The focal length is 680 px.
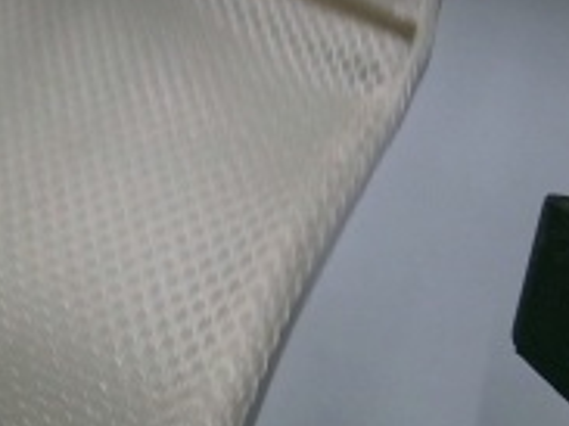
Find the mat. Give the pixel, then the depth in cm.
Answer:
(197, 231), 14.9 cm

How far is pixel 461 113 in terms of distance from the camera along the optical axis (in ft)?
0.638

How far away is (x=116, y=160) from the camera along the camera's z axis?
155 mm

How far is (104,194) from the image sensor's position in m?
0.149

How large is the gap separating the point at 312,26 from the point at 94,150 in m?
0.072

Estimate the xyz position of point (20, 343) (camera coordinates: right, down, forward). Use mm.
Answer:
(-50, 25, 121)

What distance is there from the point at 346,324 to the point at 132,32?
0.094 m

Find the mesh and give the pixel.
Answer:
(91, 172)

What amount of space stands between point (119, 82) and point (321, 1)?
64 millimetres

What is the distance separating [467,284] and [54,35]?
12.0cm

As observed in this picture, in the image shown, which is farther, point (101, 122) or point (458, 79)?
point (458, 79)

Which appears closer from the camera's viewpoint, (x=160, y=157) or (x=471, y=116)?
(x=160, y=157)

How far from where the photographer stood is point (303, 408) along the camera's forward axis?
0.453 feet

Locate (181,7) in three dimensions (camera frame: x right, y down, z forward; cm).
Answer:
(-2.9, -5.7, 18.6)

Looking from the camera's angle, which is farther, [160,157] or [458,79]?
[458,79]

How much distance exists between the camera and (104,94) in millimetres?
165

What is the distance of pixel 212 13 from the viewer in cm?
18.8

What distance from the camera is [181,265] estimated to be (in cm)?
14.3

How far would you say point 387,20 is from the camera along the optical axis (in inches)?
7.80
